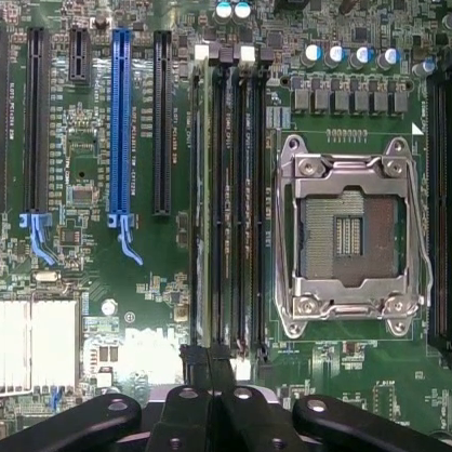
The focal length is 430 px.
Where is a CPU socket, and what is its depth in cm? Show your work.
Pixel: (351, 261)
Opposite edges: (350, 155), (353, 318)
Span in pixels = sqrt((353 - 350)**2 + (318 - 155)**2) = 163 px
Physical span ~ 8.3 cm
Depth = focal length * physical span / span in pixels = 430 * 8.3 / 163 = 21.9 cm
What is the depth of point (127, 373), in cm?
21.2
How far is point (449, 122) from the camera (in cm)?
22.2
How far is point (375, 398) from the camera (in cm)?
21.9
